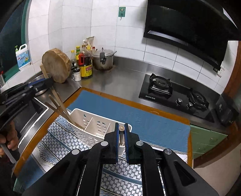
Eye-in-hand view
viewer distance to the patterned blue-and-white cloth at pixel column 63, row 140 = 13 inches
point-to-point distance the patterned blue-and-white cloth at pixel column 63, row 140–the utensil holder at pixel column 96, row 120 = 8 inches
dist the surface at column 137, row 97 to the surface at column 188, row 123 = 15 inches
